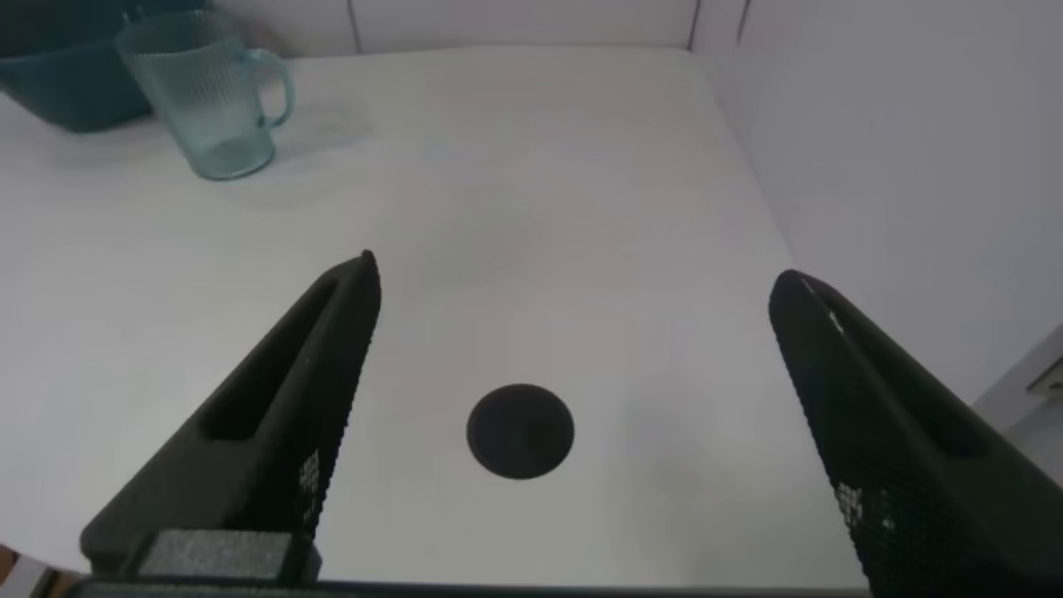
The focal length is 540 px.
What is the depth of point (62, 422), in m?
0.298
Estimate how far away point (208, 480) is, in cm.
7.1
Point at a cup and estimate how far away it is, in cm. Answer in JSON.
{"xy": [211, 105], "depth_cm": 41.0}
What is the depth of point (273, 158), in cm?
48.3
